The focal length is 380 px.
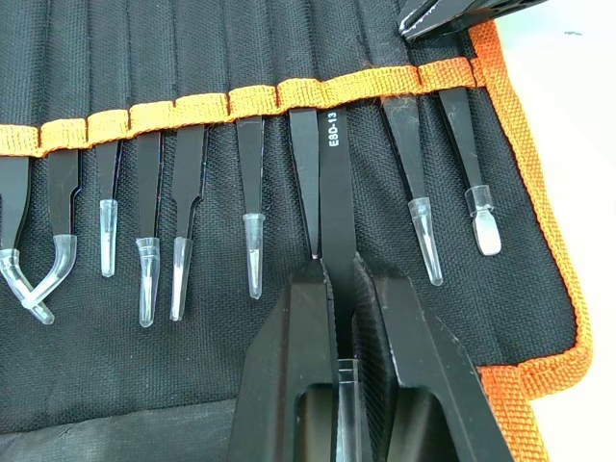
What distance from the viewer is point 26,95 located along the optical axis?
0.421 ft

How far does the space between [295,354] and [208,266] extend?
5.7cm

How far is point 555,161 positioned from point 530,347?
57 mm

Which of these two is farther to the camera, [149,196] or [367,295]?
[149,196]

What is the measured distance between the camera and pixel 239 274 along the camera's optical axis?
4.35 inches

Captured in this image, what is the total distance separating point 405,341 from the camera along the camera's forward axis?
6.4 cm

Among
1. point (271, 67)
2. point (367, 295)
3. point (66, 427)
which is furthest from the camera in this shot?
point (271, 67)

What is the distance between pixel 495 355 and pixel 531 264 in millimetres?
28

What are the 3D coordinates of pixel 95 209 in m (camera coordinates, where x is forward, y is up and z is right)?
(0.118, 0.006, -0.066)

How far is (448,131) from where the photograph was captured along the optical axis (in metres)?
0.12

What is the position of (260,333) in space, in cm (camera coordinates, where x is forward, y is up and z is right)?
(7.0, -1.9, -0.9)

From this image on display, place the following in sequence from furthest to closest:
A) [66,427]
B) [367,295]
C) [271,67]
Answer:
1. [271,67]
2. [66,427]
3. [367,295]

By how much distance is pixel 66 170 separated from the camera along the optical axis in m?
0.12

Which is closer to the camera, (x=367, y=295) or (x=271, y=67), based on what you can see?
(x=367, y=295)

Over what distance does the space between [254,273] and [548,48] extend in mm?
122

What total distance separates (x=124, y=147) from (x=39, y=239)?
0.04m

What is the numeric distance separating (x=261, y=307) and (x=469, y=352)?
5.8 cm

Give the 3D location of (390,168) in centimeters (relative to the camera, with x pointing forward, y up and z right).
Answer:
(11.6, 1.9, 2.5)

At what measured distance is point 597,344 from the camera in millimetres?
101

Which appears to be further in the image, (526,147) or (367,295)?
(526,147)

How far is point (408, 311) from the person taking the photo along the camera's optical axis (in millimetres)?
69

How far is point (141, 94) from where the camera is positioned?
0.13 meters

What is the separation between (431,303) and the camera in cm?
10.6
